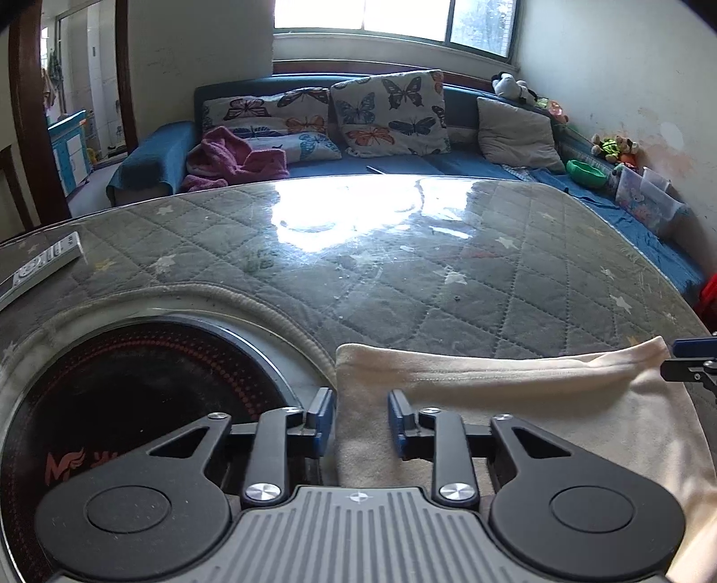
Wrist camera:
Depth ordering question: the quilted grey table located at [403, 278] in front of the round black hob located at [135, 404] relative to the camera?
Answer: no
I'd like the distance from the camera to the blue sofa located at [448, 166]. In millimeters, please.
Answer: 1423 millimeters
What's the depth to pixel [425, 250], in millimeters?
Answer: 288 millimeters
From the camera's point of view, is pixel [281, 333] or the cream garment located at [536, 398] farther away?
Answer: pixel [281, 333]
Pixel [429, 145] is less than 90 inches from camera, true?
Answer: yes
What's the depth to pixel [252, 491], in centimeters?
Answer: 6.3 centimeters
